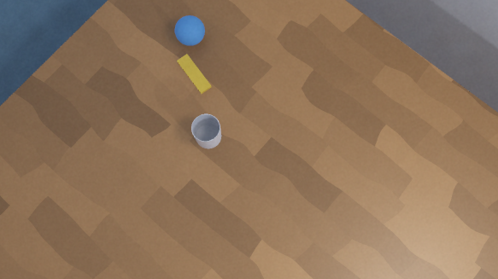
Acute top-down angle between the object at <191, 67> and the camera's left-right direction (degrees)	54
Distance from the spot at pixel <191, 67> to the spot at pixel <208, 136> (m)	0.14
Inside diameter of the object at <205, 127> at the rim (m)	0.05
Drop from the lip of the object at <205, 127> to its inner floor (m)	0.05
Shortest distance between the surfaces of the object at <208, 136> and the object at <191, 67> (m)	0.06
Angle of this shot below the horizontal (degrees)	76
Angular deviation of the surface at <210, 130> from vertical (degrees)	90
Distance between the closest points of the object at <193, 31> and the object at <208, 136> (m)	0.15
